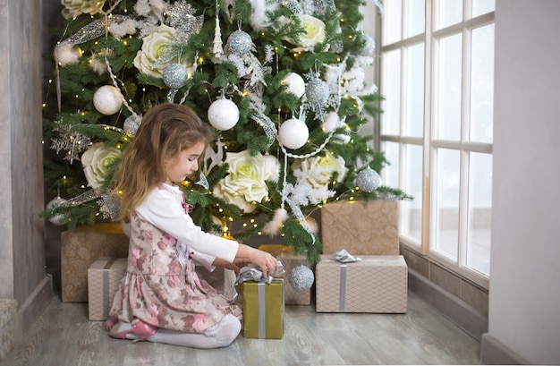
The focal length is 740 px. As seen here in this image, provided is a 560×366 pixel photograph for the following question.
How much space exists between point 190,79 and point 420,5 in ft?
4.34

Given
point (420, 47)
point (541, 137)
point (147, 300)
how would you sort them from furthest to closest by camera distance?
1. point (420, 47)
2. point (147, 300)
3. point (541, 137)

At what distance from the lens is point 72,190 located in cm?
357

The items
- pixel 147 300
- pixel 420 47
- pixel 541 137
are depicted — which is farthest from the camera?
pixel 420 47

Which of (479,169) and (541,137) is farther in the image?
(479,169)

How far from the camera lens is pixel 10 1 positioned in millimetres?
3037

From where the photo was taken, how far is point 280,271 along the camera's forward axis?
3.15 meters

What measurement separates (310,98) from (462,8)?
0.79m

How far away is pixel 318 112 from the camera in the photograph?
11.8 feet

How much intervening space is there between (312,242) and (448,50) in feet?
3.64

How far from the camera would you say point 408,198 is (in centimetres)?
360

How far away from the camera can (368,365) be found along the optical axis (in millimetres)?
2707

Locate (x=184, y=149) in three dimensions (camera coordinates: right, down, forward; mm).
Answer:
(-381, -133, 2951)

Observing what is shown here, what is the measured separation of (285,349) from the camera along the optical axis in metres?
2.91

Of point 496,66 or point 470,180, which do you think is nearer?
point 496,66

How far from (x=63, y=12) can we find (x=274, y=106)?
3.89 ft

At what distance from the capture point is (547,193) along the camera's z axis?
7.61ft

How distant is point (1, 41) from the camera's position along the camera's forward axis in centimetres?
297

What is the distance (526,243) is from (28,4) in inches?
95.6

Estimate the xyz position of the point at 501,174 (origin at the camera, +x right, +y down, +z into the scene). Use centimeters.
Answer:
(79, -3, 263)

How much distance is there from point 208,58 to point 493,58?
127cm

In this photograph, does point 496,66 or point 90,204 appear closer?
point 496,66

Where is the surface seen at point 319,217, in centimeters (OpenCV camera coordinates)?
(24, 20, 439)
